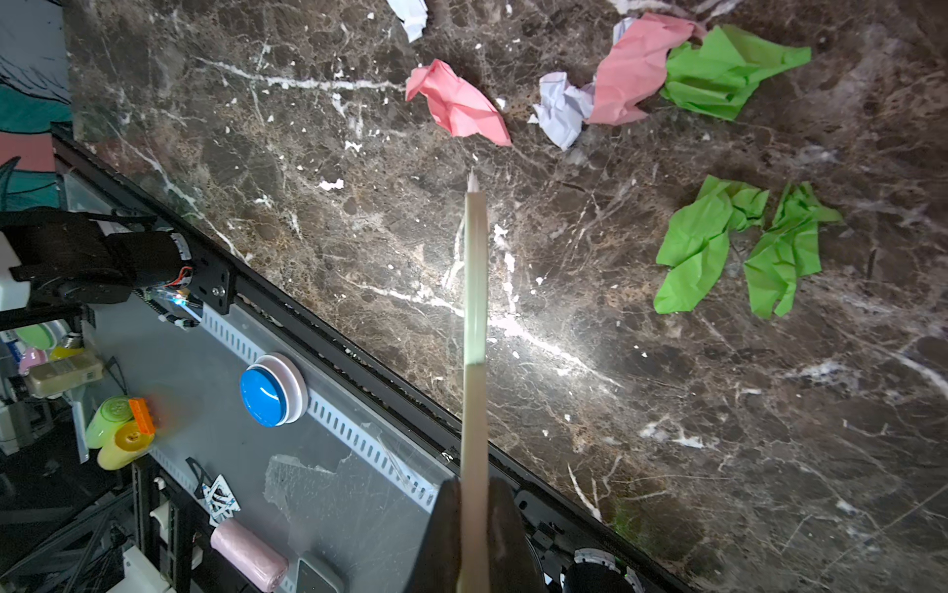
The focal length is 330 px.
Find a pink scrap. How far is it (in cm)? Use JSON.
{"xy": [462, 109], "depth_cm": 25.1}
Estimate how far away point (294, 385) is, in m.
0.40
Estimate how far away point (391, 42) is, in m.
0.27
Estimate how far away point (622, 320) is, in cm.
25.3
